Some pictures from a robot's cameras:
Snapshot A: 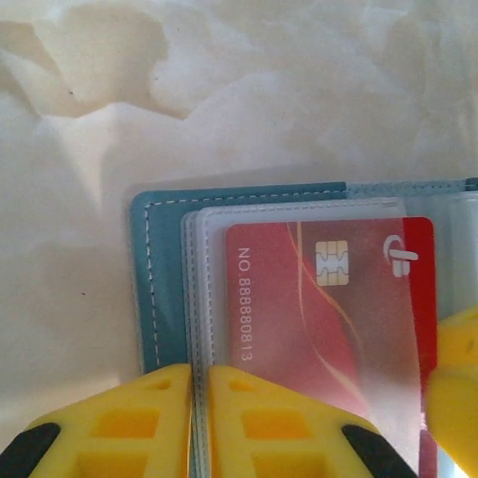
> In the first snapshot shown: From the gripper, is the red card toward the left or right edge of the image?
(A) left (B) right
(B) right
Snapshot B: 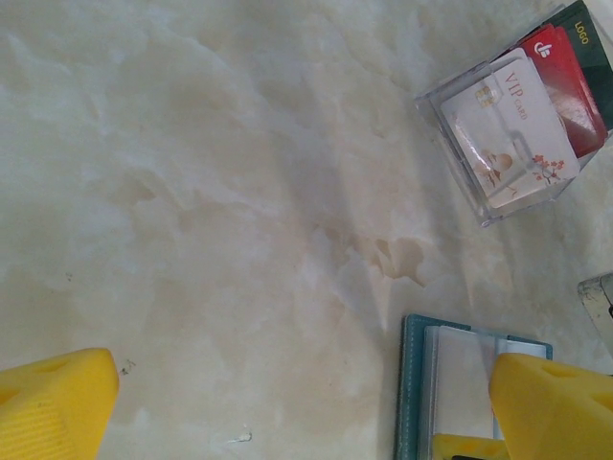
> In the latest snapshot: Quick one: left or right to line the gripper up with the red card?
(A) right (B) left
(A) right
